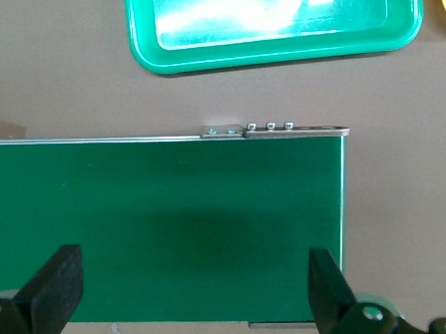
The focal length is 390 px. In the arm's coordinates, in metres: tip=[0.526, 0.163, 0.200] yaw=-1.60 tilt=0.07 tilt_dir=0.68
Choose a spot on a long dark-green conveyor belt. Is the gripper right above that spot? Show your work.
Long dark-green conveyor belt: pixel (122, 205)
Going straight down, the gripper lands at: (216, 182)
Offset right in the picture ≈ -0.074 m
Offset up in the picture ≈ -0.018 m
Picture right, in the arm's axes = (cos(yaw), sin(yaw)) = (cos(-1.60), sin(-1.60)) = (-0.029, -1.000)
Picture up, in the arm's axes = (-sin(yaw), cos(yaw)) = (1.000, -0.029)
Move = offset right × picture right + offset up × picture up = -0.074 × (-0.029, -1.000) + (-0.018) × (1.000, -0.029) = (-0.016, 0.075) m
New position = tip + move = (0.526, 0.163) + (-0.016, 0.075) = (0.510, 0.238) m
Length of the move = √((-0.016)² + 0.075²) = 0.077 m
Lined up (within 0.02 m)? 0.077 ≥ 0.02, so no
